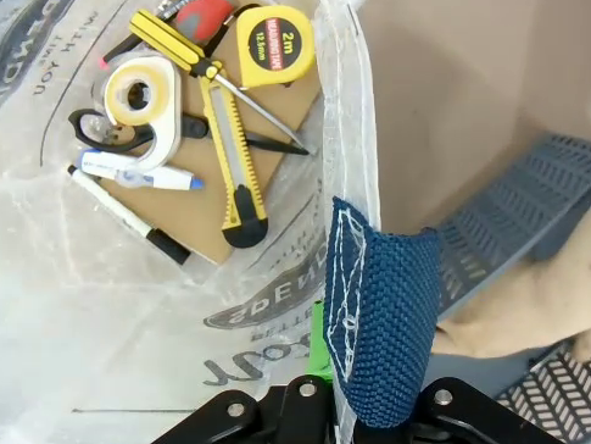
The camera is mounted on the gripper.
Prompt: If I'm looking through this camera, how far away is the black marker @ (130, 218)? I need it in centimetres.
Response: It's roughly 38.6 cm from the lens.

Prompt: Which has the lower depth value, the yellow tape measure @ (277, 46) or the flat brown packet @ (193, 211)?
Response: Looks like the yellow tape measure.

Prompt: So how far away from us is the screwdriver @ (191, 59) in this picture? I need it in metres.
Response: The screwdriver @ (191, 59) sits about 0.328 m away.

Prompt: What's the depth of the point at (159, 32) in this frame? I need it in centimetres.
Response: I'd estimate 31.6 cm.

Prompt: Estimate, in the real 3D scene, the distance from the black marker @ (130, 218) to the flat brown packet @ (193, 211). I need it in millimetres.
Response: They're about 60 mm apart.

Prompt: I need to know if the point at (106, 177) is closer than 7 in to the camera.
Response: No.

